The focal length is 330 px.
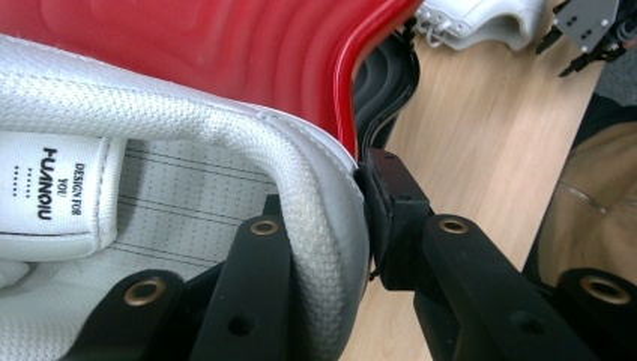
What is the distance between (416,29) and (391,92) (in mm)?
154

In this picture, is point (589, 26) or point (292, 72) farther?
point (589, 26)

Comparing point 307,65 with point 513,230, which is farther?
point 513,230

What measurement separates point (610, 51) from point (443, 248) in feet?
1.600

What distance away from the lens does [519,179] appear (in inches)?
19.01

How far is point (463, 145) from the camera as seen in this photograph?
0.505 m

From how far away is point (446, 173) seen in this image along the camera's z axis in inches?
19.91

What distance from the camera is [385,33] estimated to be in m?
0.239

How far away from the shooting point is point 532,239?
1.546 feet

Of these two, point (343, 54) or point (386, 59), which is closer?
point (343, 54)

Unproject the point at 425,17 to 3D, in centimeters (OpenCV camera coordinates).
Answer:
(15.6, -23.8, 47.2)

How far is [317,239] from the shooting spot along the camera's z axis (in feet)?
0.245

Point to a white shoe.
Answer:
(188,151)

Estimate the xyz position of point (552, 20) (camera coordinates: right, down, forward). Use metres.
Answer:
(0.346, -0.238, 0.480)

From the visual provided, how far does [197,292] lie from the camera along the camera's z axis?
0.069 m

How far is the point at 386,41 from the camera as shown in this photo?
43.3cm

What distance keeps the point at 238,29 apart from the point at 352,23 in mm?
90

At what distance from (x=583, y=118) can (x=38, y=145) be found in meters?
0.672
